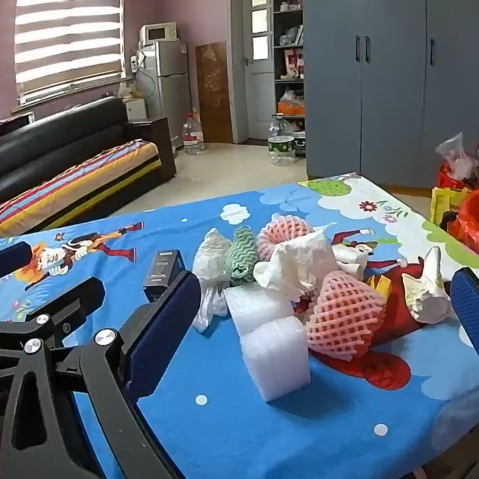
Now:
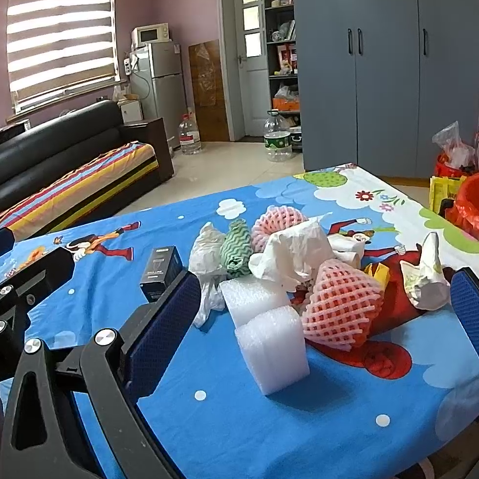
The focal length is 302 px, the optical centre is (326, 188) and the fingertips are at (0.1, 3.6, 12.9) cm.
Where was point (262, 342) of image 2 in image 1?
[267, 351]
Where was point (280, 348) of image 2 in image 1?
[284, 357]
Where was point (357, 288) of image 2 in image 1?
[360, 300]
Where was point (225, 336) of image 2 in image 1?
[227, 341]
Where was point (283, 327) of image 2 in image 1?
[288, 337]
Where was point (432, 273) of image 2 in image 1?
[434, 287]
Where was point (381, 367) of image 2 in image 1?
[381, 377]
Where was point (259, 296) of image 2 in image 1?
[264, 304]
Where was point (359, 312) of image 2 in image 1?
[361, 324]
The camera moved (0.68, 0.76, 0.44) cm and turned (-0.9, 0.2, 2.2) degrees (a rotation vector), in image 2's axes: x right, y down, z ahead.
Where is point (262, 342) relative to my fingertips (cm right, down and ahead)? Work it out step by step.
Same point in image 1: (267, 351)
Lens distortion: noticeable, but triangulation still works here
Corrected for the turn = (267, 351) rotated by (0.9, -0.2, -2.2) degrees = (273, 347)
Shift in x = 273 − 262 = 11 px
Pixels from centre = 273 − 326 = -53 px
Depth = (focal length × move right − pixels from centre × move ahead) / shift = (302 × 0.68 − (-53) × 0.44) / 11 = (205.36 − (-23.32)) / 11 = 228.68 / 11 = 20.8 cm
Right of the camera ≈ -5.0 cm
Down from the camera ≈ 11.9 cm
From the fingertips = (right, down, depth) − fingertips = (-5.0, 11.9, 20.8) − (0.1, 3.6, 12.9) = (-5.1, 8.3, 7.9) cm
Between the fingers? no
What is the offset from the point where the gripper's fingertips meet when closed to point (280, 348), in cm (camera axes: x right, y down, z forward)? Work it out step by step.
Same point in image 1: (284, 357)
Lens distortion: noticeable, but triangulation still works here
Corrected for the turn = (284, 357) rotated by (0.9, -0.2, -2.2) degrees = (290, 352)
Shift in x = 290 − 280 = 10 px
Pixels from centre = 290 − 326 = -36 px
Depth = (focal length × move right − pixels from centre × move ahead) / shift = (302 × 0.68 − (-36) × 0.44) / 10 = (205.36 − (-15.84)) / 10 = 221.2 / 10 = 22.1 cm
Right of the camera ≈ -3.8 cm
Down from the camera ≈ 13.2 cm
From the fingertips = (right, down, depth) − fingertips = (-3.8, 13.2, 22.1) − (0.1, 3.6, 12.9) = (-3.9, 9.6, 9.2) cm
Between the fingers? no
